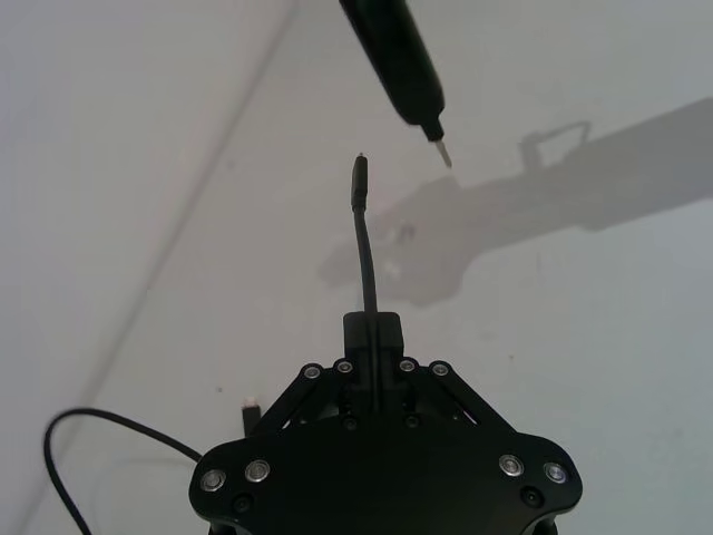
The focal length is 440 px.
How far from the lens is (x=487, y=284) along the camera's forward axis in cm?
23.6

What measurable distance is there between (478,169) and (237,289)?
186 mm

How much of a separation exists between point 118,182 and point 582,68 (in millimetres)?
433

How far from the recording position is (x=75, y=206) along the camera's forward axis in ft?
1.340

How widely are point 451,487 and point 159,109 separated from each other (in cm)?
50.6

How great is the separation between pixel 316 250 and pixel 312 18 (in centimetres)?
38.8

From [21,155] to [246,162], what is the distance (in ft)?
0.614

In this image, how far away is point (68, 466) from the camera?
298 millimetres

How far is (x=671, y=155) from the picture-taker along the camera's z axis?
9.47 inches

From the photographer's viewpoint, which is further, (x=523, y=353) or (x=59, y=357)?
(x=59, y=357)

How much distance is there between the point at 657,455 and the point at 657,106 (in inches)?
8.10

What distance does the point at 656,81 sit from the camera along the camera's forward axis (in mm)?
276

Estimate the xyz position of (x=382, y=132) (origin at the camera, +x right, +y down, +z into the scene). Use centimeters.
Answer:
(2.0, -10.5, 35.7)

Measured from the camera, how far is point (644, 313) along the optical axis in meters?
0.197

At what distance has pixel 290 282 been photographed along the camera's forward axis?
0.298 m

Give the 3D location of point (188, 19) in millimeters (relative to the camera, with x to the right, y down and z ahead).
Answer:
(-200, -285, 513)

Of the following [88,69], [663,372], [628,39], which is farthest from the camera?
[88,69]

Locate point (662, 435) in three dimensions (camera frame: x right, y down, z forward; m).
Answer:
(0.118, 0.068, 0.169)

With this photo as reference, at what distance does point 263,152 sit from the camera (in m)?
0.415

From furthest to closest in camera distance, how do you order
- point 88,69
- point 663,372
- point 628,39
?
point 88,69, point 628,39, point 663,372

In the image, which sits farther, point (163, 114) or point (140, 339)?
point (163, 114)

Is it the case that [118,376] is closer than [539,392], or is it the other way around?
[539,392]

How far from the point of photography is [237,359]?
0.278m
